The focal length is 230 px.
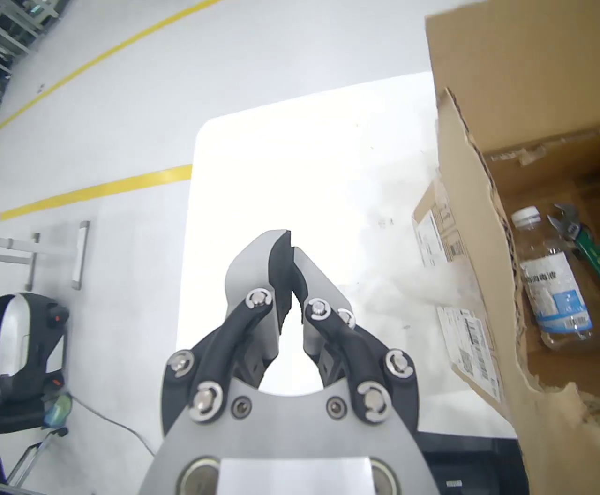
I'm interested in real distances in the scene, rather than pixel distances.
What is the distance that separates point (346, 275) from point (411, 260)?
0.10 meters

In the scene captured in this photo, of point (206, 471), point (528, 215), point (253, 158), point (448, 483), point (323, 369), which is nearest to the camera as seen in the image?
point (206, 471)

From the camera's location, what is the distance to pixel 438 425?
30.3 centimetres

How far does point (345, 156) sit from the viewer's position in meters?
0.41

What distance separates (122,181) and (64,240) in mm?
676

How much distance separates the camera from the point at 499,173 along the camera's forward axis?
9.22 inches

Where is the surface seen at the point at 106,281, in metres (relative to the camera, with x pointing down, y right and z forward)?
(0.201, -1.187, 1.379)

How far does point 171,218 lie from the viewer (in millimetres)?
1306

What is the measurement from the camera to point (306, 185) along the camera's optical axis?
0.42 meters

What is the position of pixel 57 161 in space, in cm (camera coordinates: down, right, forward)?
(-76.2, -203.3, 178.5)

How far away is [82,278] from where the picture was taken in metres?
1.45

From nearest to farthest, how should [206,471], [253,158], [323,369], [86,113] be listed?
[206,471], [323,369], [253,158], [86,113]

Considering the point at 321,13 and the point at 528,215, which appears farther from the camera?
the point at 321,13

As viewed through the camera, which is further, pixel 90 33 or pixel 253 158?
pixel 90 33

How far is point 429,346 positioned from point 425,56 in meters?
1.36

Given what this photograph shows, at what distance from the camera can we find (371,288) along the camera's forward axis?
1.183 ft

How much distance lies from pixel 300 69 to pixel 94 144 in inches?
65.54

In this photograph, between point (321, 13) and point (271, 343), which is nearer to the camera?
point (271, 343)

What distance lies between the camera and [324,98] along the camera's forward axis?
0.44 metres

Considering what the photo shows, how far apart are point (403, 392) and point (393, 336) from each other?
314 millimetres

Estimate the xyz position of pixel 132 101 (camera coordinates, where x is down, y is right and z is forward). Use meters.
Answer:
(-1.108, -1.203, 1.593)

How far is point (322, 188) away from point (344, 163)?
6.1 centimetres

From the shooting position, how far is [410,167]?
37.1cm
